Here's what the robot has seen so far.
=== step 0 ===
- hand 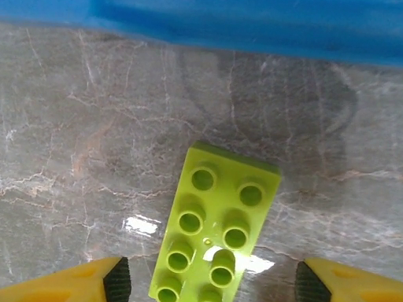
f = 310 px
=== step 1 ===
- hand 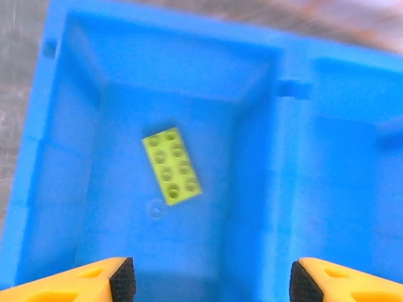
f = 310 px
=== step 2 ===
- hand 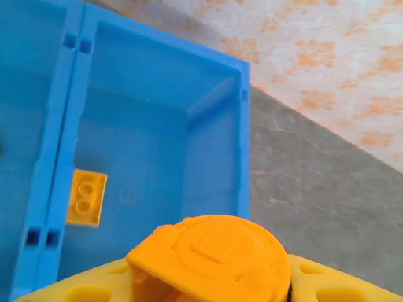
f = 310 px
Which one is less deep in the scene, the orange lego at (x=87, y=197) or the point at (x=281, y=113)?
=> orange lego at (x=87, y=197)
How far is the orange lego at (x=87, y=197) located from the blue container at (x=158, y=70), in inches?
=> 5
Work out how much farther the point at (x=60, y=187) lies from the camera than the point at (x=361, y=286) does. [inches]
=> 5
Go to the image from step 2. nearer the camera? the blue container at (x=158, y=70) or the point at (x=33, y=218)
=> point at (x=33, y=218)
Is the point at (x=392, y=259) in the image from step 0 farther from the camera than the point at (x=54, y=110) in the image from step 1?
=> No
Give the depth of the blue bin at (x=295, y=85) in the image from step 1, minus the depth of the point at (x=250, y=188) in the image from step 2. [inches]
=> -8
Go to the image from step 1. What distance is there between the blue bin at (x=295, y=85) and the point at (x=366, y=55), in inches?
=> 2
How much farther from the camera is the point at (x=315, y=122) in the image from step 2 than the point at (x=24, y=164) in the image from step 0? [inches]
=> 15
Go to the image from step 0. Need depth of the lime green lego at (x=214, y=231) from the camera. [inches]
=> 4
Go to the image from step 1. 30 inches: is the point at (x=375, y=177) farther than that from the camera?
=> No
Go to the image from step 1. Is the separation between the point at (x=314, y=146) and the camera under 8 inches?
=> No
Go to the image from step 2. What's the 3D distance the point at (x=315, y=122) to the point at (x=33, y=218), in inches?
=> 17
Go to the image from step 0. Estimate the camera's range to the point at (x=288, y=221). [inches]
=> 4
